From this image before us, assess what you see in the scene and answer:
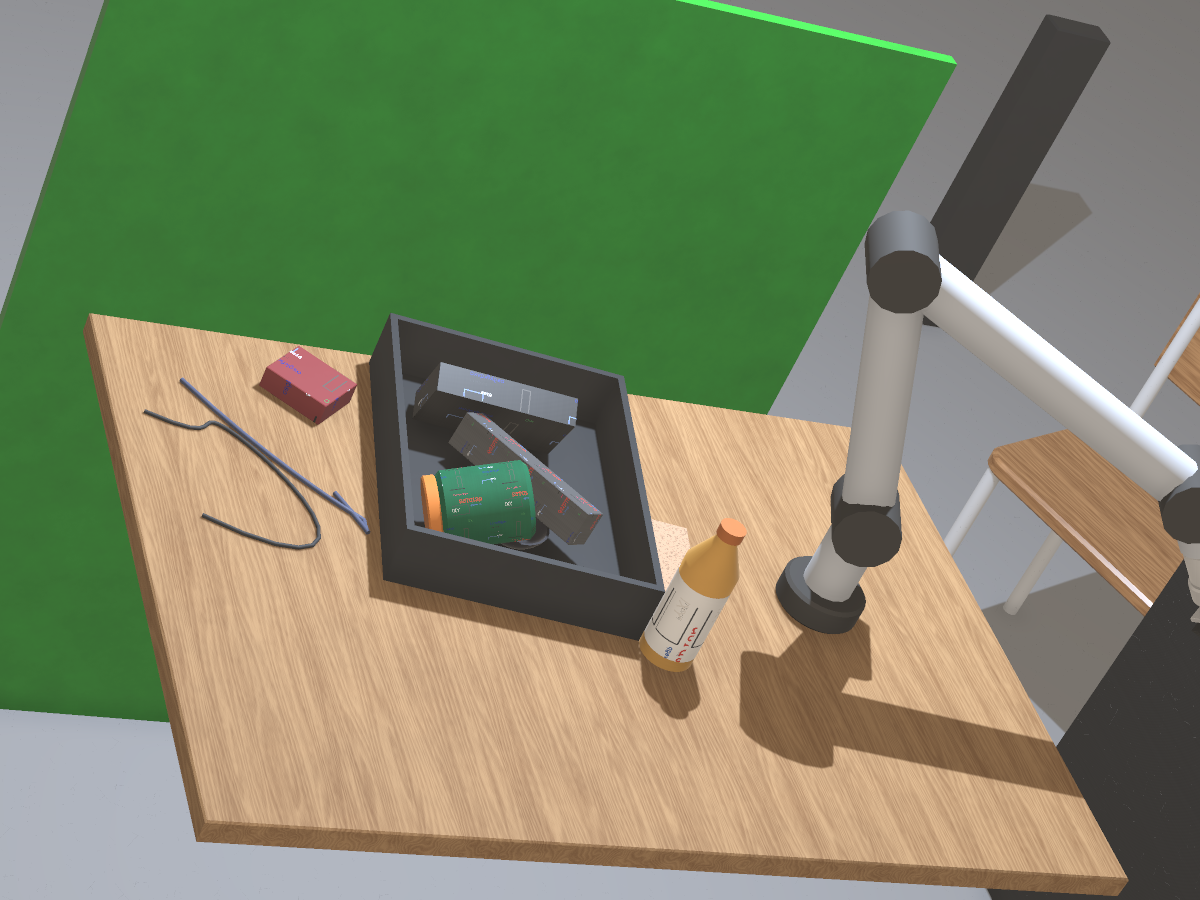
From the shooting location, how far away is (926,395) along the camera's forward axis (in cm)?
553.2

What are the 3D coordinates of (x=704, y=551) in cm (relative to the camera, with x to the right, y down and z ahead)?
(11.2, 10.9, 287.0)

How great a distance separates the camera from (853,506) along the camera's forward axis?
302.9 cm

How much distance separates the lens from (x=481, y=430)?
3.041 m

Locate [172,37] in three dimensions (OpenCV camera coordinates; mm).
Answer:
(-503, -486, 3141)

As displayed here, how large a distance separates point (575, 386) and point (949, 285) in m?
0.547

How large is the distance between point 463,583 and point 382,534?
0.110 metres

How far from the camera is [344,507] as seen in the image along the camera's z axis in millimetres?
2929

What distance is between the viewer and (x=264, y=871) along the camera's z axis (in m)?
3.736

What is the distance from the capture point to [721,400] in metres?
3.778

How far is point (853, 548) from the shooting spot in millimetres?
3044

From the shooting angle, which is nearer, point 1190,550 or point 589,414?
point 1190,550

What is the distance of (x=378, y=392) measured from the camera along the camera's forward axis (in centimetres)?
309.6

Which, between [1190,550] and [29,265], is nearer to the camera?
[1190,550]

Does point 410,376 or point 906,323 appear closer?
point 906,323

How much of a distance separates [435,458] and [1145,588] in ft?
5.534

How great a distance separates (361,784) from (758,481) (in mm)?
875
